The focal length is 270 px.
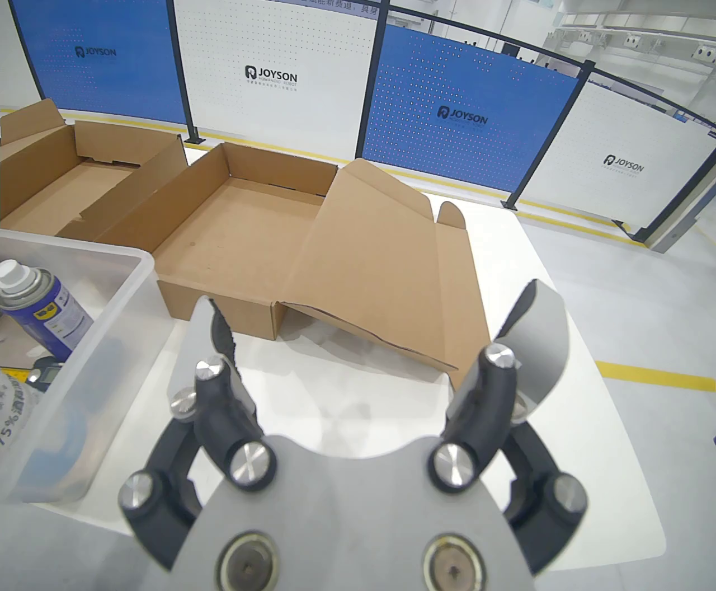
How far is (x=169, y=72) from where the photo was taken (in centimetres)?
202.1

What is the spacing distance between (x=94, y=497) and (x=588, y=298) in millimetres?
2295

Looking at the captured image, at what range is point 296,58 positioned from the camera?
1899mm

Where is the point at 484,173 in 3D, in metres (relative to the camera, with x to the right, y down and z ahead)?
(1.139, -0.991, 2.344)

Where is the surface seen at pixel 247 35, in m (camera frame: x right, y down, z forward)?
(-0.790, -1.804, 1.819)

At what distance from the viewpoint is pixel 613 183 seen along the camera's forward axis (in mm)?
2214

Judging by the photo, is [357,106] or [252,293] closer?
[252,293]

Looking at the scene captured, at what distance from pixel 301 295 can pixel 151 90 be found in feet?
9.935

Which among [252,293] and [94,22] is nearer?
[252,293]

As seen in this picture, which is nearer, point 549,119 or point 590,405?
point 590,405

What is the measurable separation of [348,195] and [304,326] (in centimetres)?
22.1

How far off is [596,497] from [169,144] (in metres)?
0.761

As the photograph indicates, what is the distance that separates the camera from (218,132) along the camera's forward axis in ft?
7.823

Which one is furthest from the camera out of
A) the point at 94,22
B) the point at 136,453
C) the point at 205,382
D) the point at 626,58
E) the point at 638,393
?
the point at 626,58

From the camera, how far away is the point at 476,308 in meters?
0.381

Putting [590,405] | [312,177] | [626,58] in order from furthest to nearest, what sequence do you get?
[626,58]
[312,177]
[590,405]

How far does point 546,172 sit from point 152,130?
2.791m

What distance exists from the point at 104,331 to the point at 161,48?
287.1 centimetres

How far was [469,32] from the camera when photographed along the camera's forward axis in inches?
69.98

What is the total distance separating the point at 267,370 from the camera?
0.916 feet

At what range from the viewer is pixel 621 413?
3.817 ft

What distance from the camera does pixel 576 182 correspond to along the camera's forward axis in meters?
2.268

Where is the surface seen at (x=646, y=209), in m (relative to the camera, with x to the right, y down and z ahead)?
(2.716, -0.705, 2.317)
